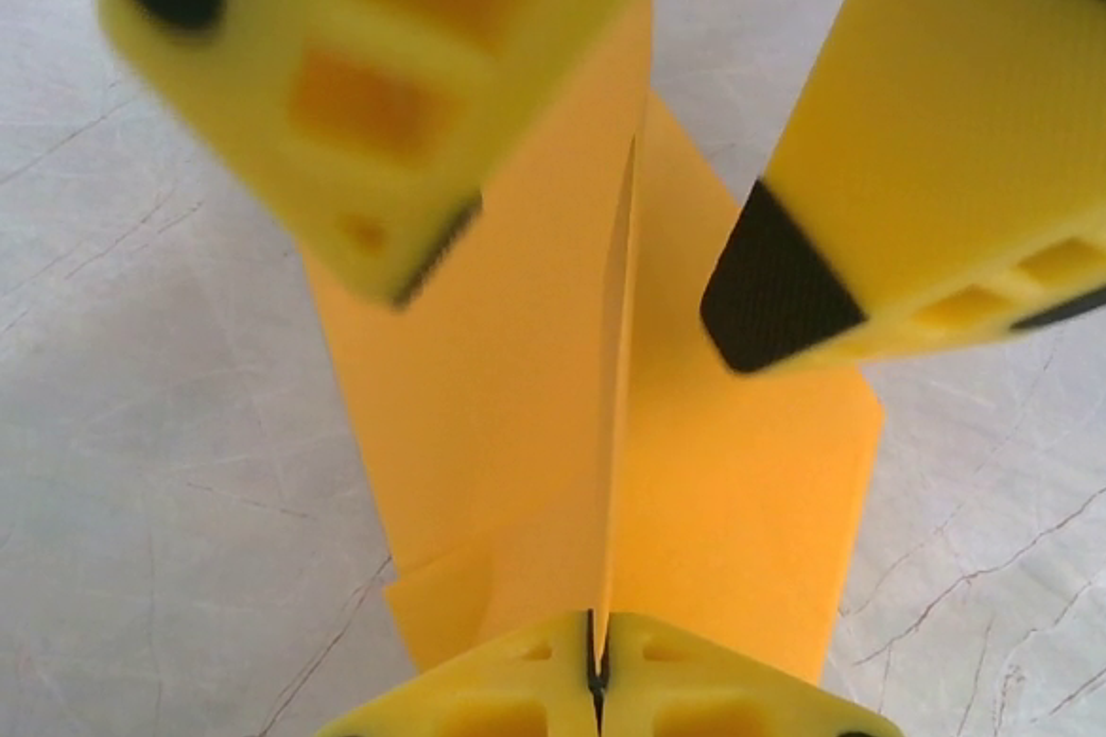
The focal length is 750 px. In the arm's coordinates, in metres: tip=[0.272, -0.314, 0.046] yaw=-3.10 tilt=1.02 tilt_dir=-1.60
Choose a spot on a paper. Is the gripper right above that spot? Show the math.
Paper: pixel (738, 488)
Going straight down, the gripper lands at: (581, 695)
Offset right in the picture ≈ 0.028 m
Offset up in the picture ≈ 0.035 m
Picture right, in the arm's axes = (cos(yaw), sin(yaw)) = (cos(-3.10), sin(-3.10)) = (-0.999, -0.042)
Picture up, in the arm's axes = (-sin(yaw), cos(yaw)) = (0.042, -0.999)
Move = offset right * picture right + offset up * picture up = 0.028 * (-0.999, -0.042) + 0.035 * (0.042, -0.999) = (-0.027, -0.036) m
Goal = tip + move = (0.272, -0.314) + (-0.027, -0.036) = (0.245, -0.350) m
Length of the move = sqrt((-0.027)^2 + (-0.036)^2) = 0.045 m
Lined up (within 0.02 m)? 0.045 >= 0.02, so no
